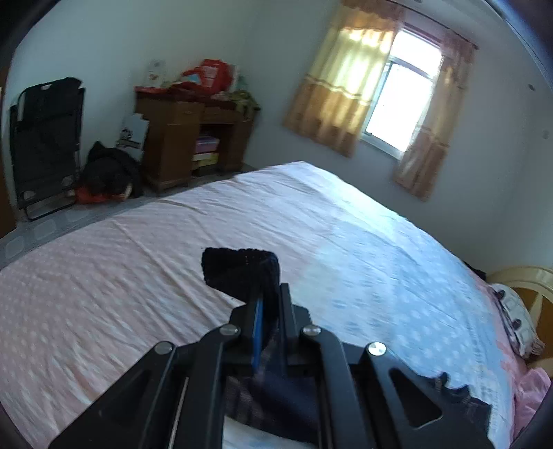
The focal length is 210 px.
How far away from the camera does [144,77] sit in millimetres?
1167

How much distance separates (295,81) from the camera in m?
1.73

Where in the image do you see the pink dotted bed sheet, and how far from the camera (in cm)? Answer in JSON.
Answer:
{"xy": [138, 259], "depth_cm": 28.9}

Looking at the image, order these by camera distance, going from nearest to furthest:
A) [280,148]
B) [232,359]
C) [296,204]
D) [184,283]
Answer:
[232,359] < [184,283] < [296,204] < [280,148]

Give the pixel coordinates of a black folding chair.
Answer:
(45,137)

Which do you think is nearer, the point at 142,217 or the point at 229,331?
the point at 229,331

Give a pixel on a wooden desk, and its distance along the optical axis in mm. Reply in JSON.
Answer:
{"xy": [186, 137], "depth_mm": 1415}

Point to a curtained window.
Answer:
[397, 93]

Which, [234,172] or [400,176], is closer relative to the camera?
[400,176]

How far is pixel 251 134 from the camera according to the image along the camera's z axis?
7.121 ft

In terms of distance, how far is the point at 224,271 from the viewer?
126 mm

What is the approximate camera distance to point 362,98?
1498 millimetres

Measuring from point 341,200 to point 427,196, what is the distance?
134.9 cm

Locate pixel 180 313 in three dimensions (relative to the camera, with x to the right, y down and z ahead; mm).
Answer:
(-120, 104, 252)

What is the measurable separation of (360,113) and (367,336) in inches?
75.91

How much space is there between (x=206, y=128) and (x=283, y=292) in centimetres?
208.7

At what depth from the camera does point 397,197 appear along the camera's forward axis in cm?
171.7

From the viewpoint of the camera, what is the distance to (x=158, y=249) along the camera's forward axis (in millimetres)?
323

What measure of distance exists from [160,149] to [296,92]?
1.43 meters

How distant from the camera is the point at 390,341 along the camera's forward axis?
0.33 meters

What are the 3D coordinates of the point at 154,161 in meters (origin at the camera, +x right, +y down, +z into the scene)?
(-0.885, -0.581, 1.379)
